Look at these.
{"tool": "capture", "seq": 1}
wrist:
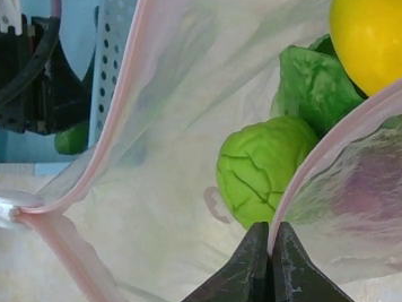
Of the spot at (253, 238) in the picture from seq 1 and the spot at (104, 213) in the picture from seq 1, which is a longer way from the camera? Of the spot at (253, 238) in the picture from seq 1 and the spot at (104, 213) in the picture from seq 1, the one with the larger depth is the spot at (104, 213) in the picture from seq 1.
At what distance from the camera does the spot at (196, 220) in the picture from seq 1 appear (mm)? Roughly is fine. The spot at (196, 220) in the picture from seq 1 has a depth from the camera of 476 mm.
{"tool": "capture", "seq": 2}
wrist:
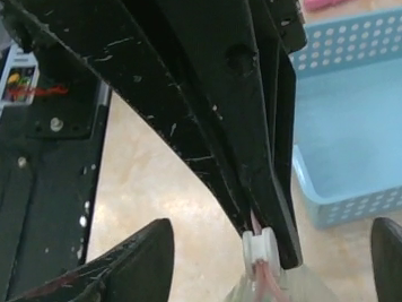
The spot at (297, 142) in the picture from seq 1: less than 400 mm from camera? yes
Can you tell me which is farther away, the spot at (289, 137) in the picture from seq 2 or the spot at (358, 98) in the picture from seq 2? Of the spot at (289, 137) in the picture from seq 2 and the spot at (358, 98) in the picture from seq 2, the more remote from the camera is the spot at (358, 98) in the picture from seq 2.
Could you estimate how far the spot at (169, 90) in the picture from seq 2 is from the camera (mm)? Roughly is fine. The spot at (169, 90) in the picture from seq 2 lies at roughly 137 mm from the camera.
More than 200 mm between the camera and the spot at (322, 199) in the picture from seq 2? yes
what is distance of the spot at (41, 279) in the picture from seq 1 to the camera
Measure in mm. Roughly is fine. The spot at (41, 279) in the picture from seq 1 appears at a camera distance of 556 mm.
